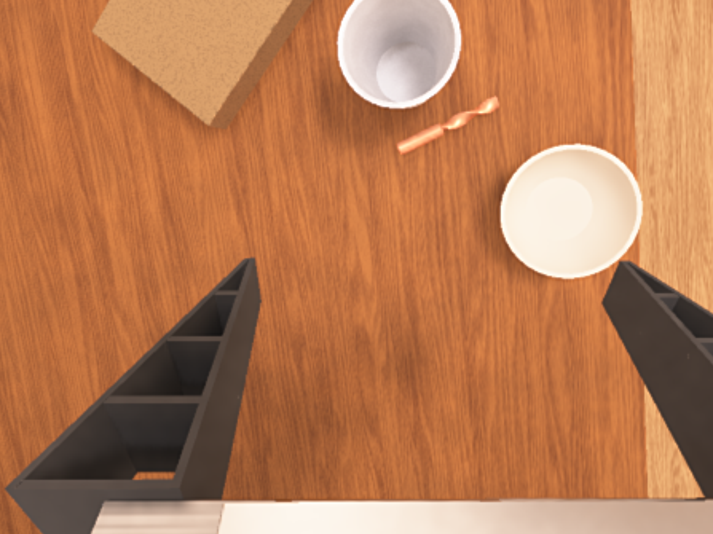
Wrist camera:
In this image, the depth of the cup at [399, 43] is roughly 0.345 meters.
From the lens, the point at [653, 96] is about 0.910 meters away.
Going straight from the bowl at [571, 211] to the cup at [399, 43] covers 0.181 meters.
From where the picture was taken, the box at [208, 0] is about 0.335 meters away.
Along the camera's viewing axis, the bowl at [571, 211] is 0.349 meters out.
Comparing how far the point at [278, 466] and the point at [630, 164] are from the camera, the farther is the point at [278, 466].
Ranking the point at [63, 174] and the point at [578, 48] by depth, the farther comes out as the point at [63, 174].
